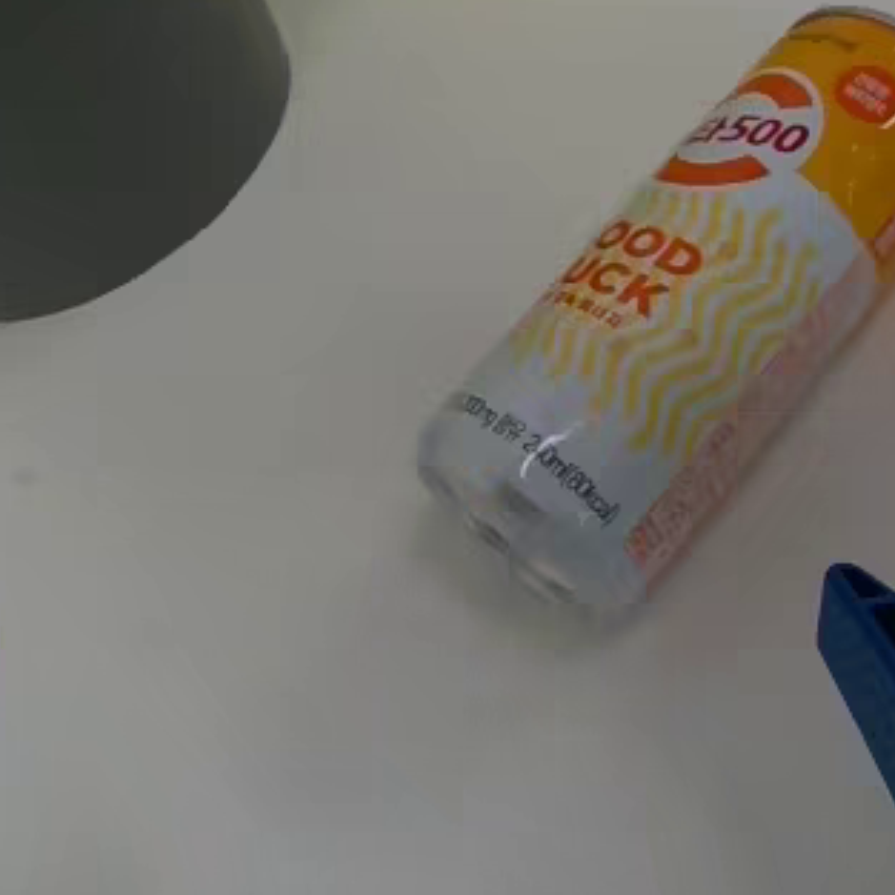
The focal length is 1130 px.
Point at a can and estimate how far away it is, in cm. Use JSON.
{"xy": [713, 310], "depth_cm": 21.1}
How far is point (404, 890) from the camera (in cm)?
21.1
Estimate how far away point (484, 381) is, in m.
0.22
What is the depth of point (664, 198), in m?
0.23
